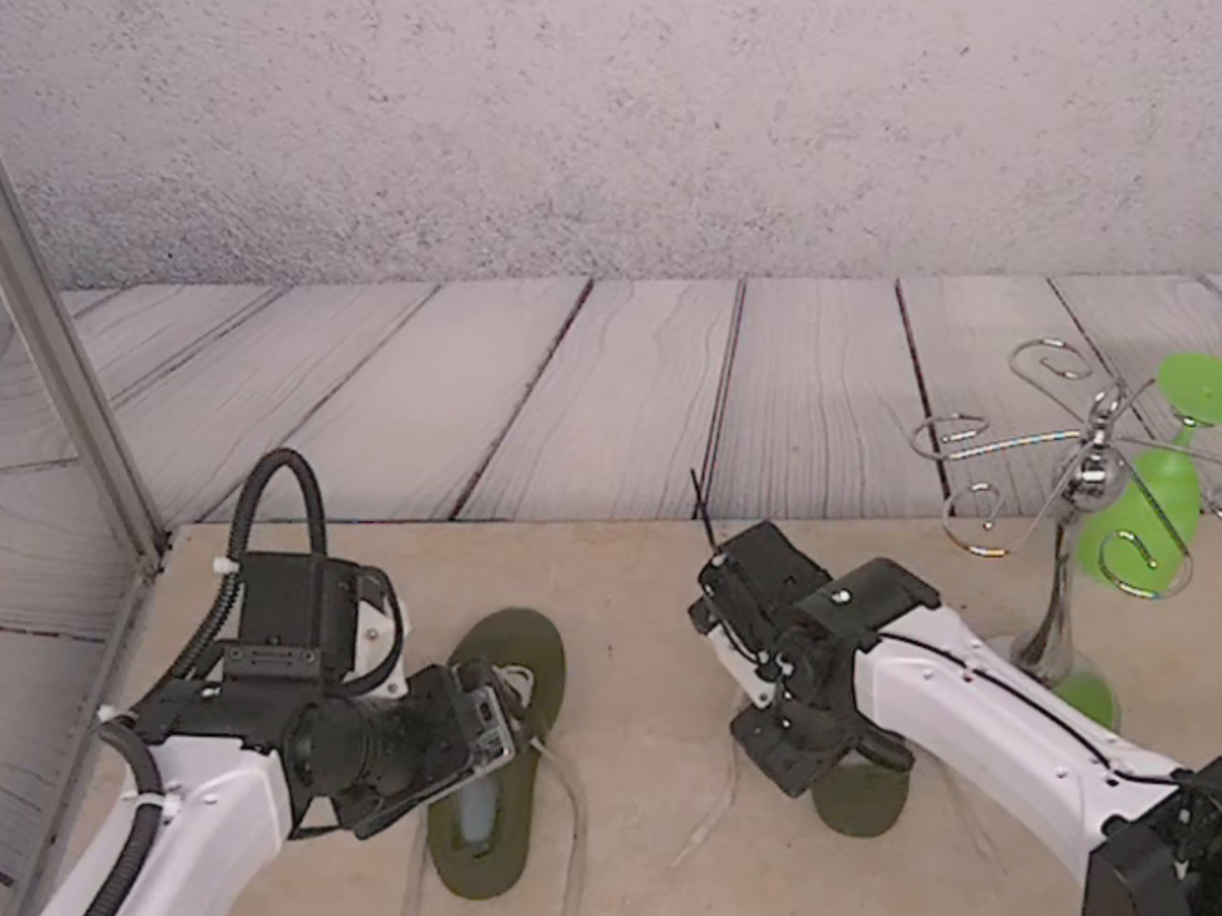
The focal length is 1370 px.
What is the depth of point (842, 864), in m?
1.018
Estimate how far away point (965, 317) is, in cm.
110.9
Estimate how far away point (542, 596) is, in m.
1.197
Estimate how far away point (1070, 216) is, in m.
1.042
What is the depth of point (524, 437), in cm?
119.6
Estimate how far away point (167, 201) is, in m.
1.023
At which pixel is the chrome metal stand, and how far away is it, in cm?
(1074, 448), 88.3 cm
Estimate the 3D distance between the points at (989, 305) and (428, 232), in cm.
44.8
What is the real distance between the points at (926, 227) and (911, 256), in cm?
2.7
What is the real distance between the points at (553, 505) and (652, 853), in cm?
38.0
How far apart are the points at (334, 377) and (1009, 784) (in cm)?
71.8
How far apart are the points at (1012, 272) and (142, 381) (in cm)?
72.3
